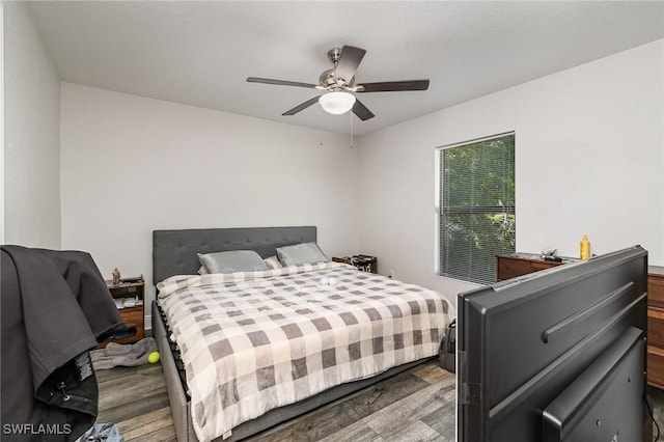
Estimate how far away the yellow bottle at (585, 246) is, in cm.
243.0
